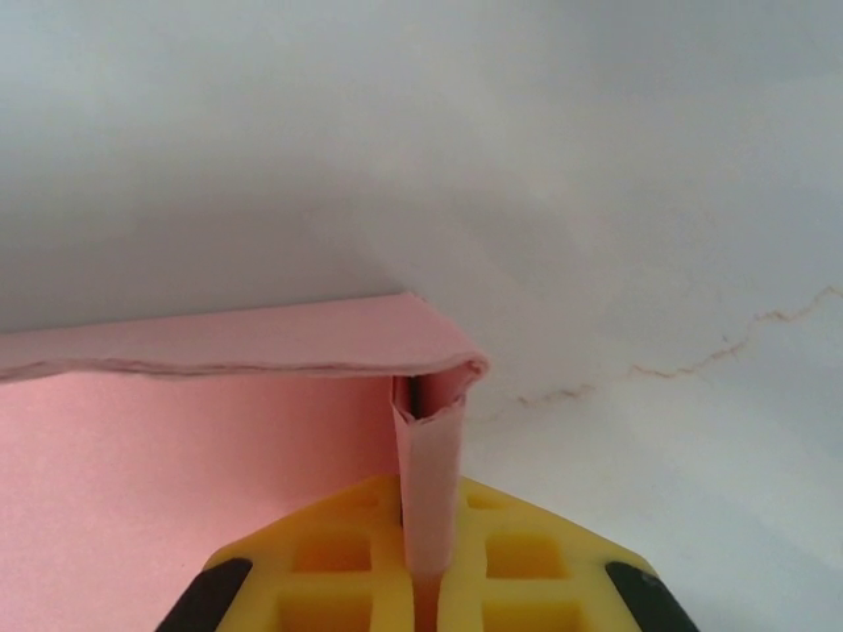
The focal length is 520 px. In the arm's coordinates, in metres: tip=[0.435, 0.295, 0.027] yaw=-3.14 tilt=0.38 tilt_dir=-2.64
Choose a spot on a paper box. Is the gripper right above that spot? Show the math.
Paper box: pixel (198, 448)
Spot straight below the gripper: (409, 470)
Gap right in the picture ≈ -0.038 m
Gap up in the picture ≈ 0.011 m
Picture right, in the arm's axes = (cos(yaw), sin(yaw)) = (cos(-3.14), sin(-3.14)) = (-1.000, -0.002)
Picture up, in the arm's axes = (-sin(yaw), cos(yaw)) = (0.002, -1.000)
Move = gap right * picture right + gap up * picture up = -0.038 * (-1.000, -0.002) + 0.011 * (0.002, -1.000) = (0.038, -0.011) m
Target = tip + move = (0.435, 0.295) + (0.038, -0.011) = (0.473, 0.284) m
Distance to move = sqrt(0.038^2 + (-0.011)^2) = 0.040 m
Lined up (within 0.02 m)? 0.040 >= 0.02, so no
